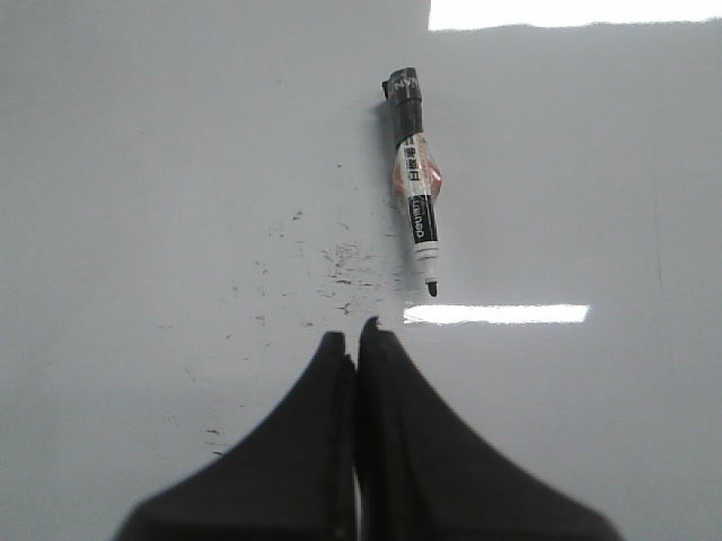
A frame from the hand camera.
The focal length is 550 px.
What's the camera's distance to the surface at x=235, y=352 in centimeters?
33.0 centimeters
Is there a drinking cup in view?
No, there is no drinking cup in view.
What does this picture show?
A black and white marker pen lies on a pale, scuffed surface with bright reflections, while dark gripper fingers reach in from the bottom of the frame.
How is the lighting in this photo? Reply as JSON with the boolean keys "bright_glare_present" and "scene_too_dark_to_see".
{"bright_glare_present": true, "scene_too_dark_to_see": false}
